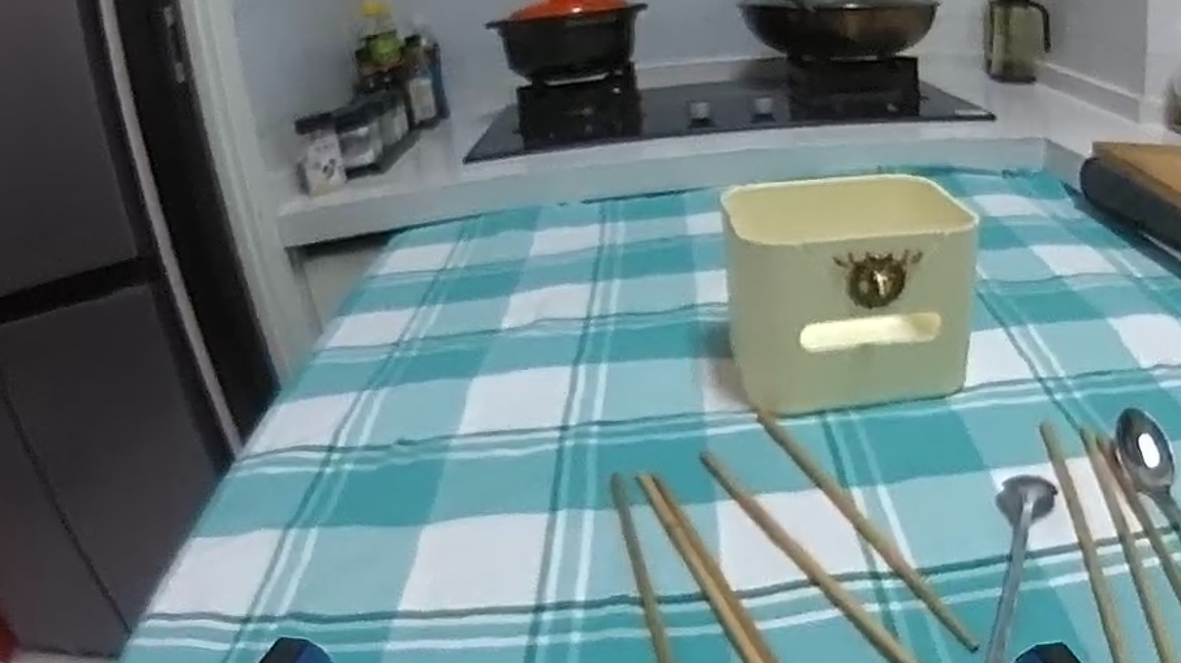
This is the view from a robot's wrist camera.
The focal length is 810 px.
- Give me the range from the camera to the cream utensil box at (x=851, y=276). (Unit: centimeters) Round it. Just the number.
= 49
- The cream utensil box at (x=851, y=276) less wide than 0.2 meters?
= Yes
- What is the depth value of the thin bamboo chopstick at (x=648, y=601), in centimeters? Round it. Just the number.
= 40
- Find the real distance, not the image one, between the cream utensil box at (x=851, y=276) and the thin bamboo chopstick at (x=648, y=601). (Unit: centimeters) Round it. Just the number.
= 23
